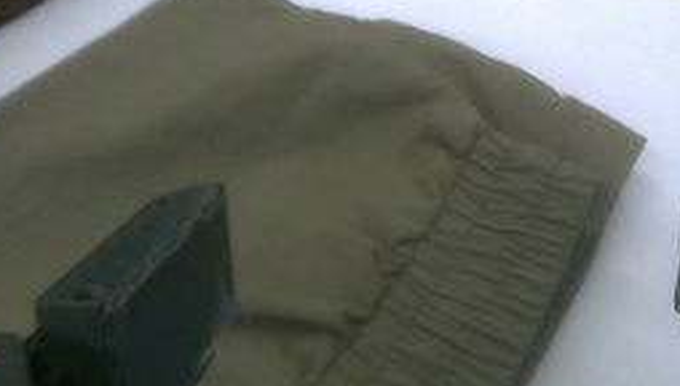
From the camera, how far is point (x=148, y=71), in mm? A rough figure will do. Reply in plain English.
Maybe 284mm.
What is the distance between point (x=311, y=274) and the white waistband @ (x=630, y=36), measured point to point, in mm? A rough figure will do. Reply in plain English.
I can't see the white waistband here.
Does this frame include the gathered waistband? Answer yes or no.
Yes
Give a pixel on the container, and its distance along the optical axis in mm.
I can't spot any container.
